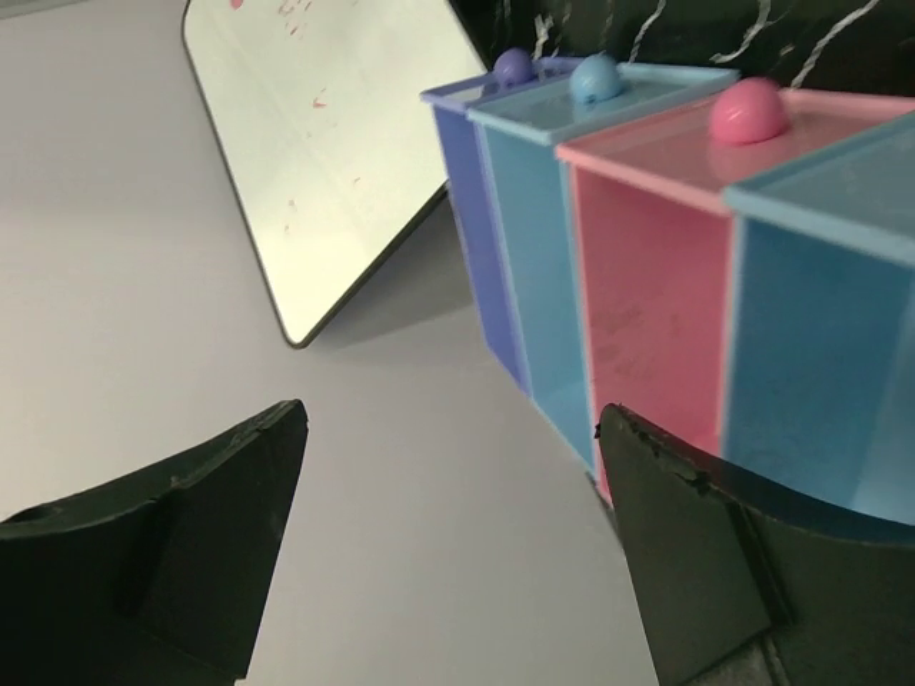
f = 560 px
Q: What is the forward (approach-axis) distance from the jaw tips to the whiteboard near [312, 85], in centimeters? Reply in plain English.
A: Depth-wise, along the approach, the whiteboard near [312, 85] lies in front of the fingers by 36.9 centimeters.
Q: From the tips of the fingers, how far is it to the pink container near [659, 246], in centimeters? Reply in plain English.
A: The gap between the jaw tips and the pink container near [659, 246] is about 11.5 centimeters.
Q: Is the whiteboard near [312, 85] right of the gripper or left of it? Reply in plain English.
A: Aligning the TCP with the whiteboard near [312, 85] requires a shift to the left.
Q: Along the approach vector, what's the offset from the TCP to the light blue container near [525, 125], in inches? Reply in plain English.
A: Depth-wise, along the approach, the light blue container near [525, 125] lies in front of the fingers by 4.2 inches.
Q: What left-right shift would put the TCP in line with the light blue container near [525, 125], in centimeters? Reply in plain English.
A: The lateral offset of the light blue container near [525, 125] from the gripper fingertips is 2.5 centimeters to the right.
